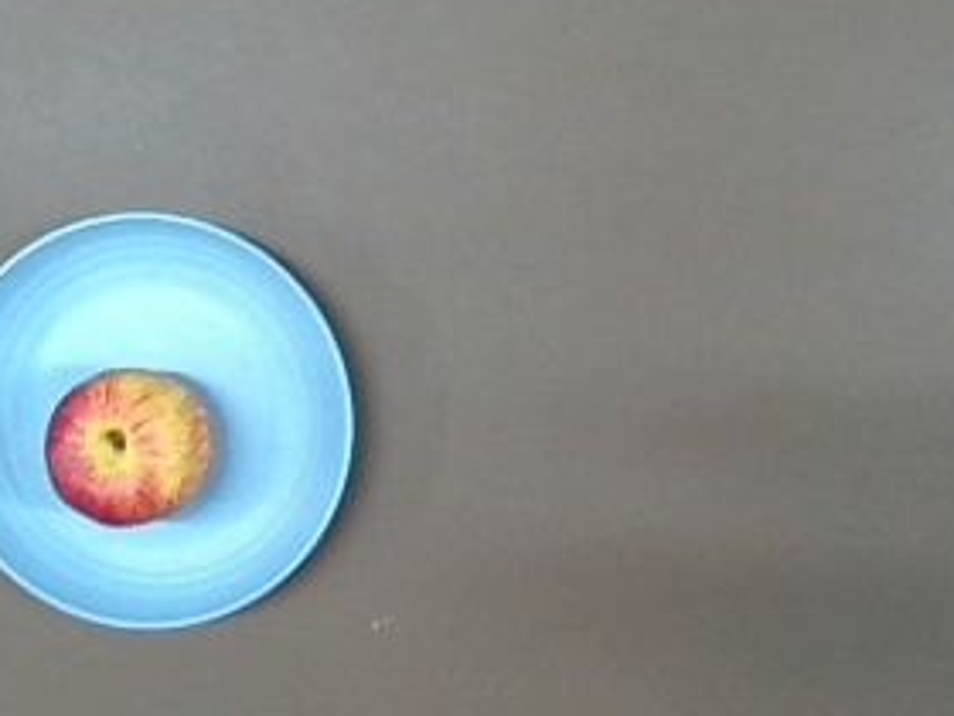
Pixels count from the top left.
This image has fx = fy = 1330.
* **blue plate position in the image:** (x=277, y=359)
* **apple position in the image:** (x=134, y=448)
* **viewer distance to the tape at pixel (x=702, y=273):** not in view
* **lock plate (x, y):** no lock plate in view
